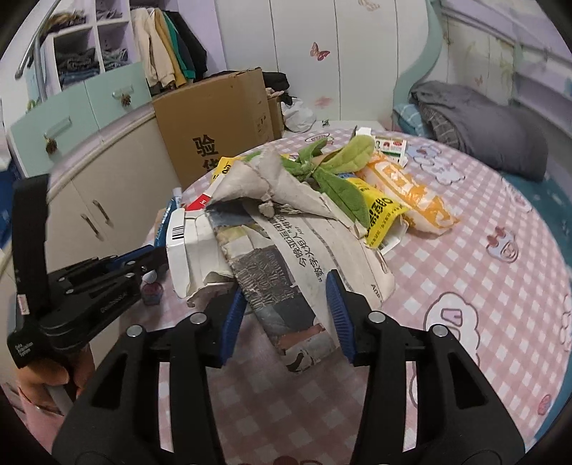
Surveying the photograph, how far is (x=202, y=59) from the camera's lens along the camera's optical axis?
0.958 metres

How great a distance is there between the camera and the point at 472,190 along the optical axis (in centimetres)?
22.4

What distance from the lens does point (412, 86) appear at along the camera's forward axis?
1073mm

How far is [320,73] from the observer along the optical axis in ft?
3.847

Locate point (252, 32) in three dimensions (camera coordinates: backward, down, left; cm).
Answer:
(-100.3, -118.9, 22.3)

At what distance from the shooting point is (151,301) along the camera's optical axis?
0.547 ft

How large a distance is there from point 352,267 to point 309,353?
6.1 centimetres

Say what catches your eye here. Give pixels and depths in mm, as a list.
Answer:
- orange bag (410, 193): 182 mm
- green cloth (343, 168): 190 mm
- crumpled newspaper (303, 250): 127 mm
- yellow bag (378, 211): 157 mm

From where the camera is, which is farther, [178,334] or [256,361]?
[256,361]

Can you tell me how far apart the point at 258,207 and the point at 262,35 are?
145.5 centimetres

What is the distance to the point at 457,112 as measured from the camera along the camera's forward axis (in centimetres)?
71.0

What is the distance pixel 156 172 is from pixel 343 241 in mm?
984

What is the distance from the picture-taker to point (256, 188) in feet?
0.436

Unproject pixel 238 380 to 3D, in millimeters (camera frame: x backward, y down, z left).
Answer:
(-115, 106, 32)

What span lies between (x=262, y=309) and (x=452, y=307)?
14.6 cm

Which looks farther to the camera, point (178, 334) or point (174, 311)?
point (174, 311)

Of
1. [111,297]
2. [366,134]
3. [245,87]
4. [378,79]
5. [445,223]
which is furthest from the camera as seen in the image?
[378,79]

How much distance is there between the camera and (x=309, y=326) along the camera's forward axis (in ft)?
0.347
